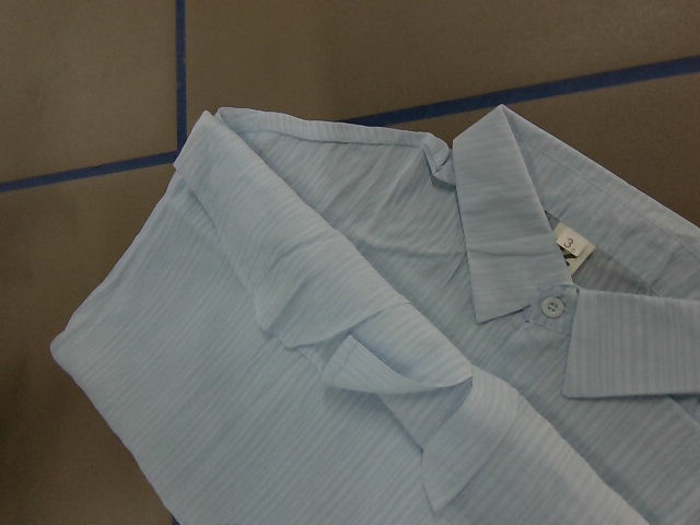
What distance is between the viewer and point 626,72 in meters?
0.31

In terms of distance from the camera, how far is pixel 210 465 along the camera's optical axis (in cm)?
37.2

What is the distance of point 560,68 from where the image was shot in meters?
0.32

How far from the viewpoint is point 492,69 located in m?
0.34

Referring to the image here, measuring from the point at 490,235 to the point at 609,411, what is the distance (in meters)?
0.12

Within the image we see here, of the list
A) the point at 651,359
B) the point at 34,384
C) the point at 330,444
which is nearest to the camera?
the point at 651,359

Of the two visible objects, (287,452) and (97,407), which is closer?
(287,452)

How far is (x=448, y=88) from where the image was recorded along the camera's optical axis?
13.57 inches

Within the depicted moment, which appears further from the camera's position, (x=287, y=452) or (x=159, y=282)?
(x=159, y=282)

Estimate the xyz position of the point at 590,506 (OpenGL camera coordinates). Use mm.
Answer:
(126, -130, -266)

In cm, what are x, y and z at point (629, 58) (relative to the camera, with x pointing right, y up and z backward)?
(17.0, 12.4, -30.9)

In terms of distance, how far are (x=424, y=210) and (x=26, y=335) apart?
377 mm

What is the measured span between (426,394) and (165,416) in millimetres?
210

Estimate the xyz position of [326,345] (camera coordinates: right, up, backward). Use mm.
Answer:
(-17, -57, -344)

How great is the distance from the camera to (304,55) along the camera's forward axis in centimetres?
38.7

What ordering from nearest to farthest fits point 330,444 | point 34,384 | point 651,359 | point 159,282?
point 651,359
point 330,444
point 159,282
point 34,384

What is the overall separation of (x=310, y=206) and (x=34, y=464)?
1.096ft

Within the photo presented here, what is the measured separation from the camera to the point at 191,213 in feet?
1.31

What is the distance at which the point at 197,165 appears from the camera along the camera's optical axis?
0.40 m

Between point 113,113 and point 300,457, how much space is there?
0.34 meters

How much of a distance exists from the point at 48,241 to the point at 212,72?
0.710ft

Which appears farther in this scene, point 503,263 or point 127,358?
point 127,358

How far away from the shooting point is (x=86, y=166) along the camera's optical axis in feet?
1.49
